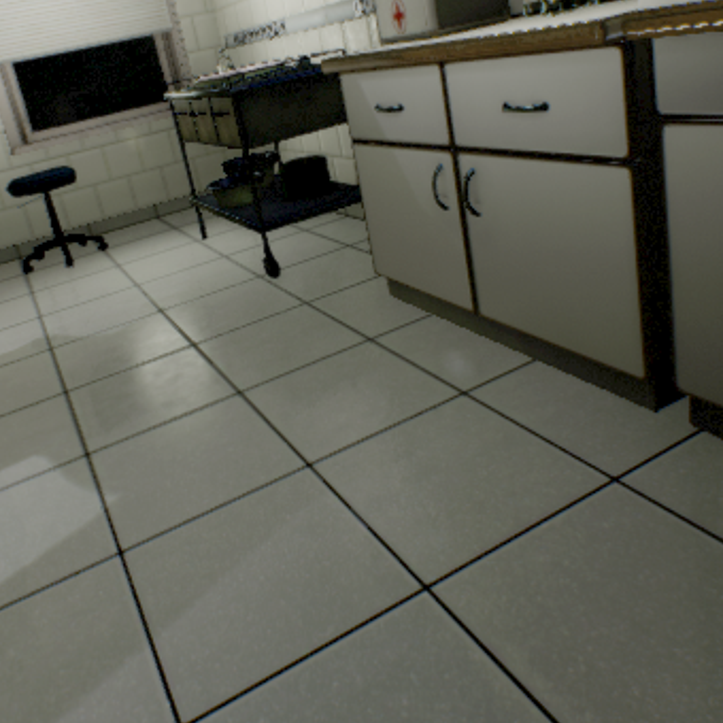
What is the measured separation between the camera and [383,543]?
1.55 metres

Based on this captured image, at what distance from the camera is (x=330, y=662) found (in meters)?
1.31

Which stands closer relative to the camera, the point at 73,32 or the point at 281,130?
the point at 281,130

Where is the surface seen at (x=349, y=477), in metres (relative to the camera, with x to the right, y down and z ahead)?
(-0.04, 0.27, 1.76)

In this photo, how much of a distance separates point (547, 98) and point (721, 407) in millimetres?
775

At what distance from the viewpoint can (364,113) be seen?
2.30 meters

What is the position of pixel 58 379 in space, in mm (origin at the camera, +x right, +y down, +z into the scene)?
(-1166, 62, 2531)

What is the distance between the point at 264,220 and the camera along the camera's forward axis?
310cm

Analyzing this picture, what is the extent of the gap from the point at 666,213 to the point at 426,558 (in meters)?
0.87

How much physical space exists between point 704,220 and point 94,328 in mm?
2427

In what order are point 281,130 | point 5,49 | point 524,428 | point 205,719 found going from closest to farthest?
point 205,719 < point 524,428 < point 281,130 < point 5,49

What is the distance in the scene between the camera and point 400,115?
2123 mm

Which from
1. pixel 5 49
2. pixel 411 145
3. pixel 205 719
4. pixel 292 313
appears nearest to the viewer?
pixel 205 719

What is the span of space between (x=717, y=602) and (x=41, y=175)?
12.6 ft

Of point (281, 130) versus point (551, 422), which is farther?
point (281, 130)

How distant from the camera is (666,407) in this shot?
184 centimetres

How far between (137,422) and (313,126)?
1.62 m

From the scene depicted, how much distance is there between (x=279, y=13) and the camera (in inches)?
146

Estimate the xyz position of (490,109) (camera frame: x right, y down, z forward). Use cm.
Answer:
(34, -68, 178)

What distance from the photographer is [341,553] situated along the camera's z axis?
1.54 metres

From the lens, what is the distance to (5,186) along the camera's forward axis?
4.19 m

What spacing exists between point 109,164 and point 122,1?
1132 millimetres

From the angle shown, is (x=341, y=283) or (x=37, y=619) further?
(x=341, y=283)
